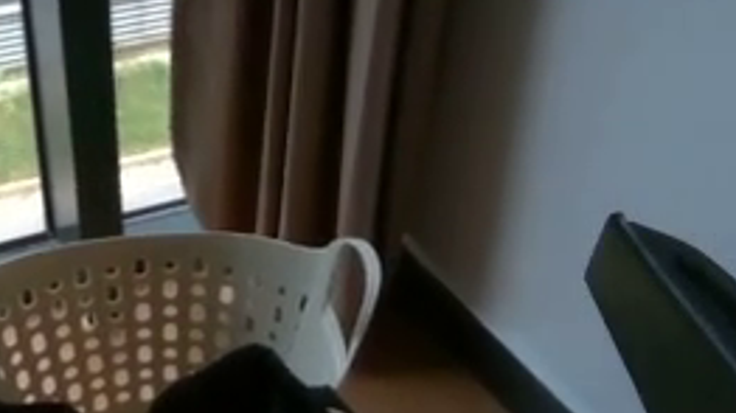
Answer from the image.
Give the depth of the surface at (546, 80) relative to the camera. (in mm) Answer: 1166
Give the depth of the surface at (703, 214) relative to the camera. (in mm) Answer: 1059
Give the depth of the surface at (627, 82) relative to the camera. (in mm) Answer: 1073
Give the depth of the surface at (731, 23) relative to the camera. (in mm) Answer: 949
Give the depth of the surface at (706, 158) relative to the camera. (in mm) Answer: 1030
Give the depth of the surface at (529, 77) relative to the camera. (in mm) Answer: 1188
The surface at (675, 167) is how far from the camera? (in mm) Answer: 1069
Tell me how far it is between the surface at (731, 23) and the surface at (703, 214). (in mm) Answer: 213
